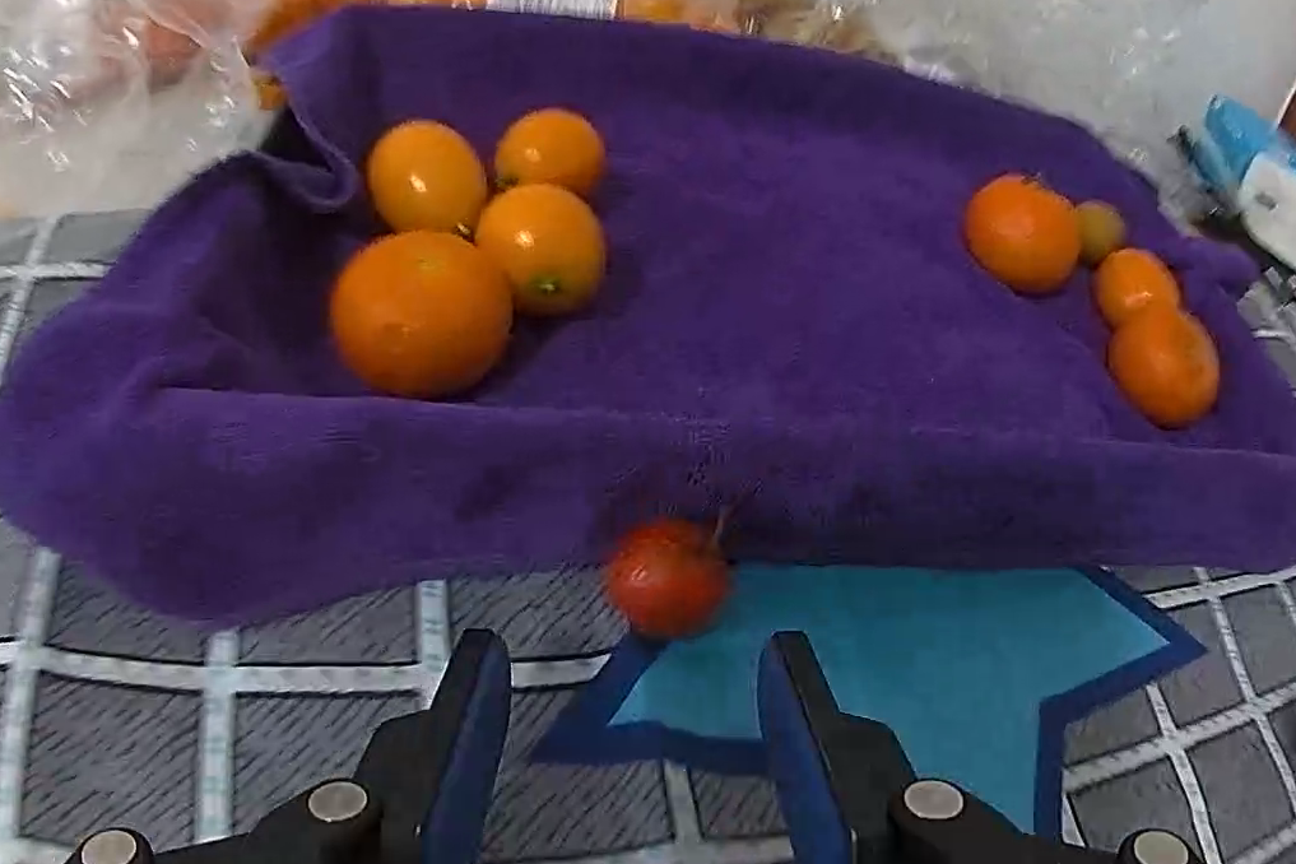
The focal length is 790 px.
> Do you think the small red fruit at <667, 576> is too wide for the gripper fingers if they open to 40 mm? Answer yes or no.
no
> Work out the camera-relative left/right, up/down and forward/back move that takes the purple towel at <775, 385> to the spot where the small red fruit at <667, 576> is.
left: 30 mm / down: 39 mm / back: 55 mm
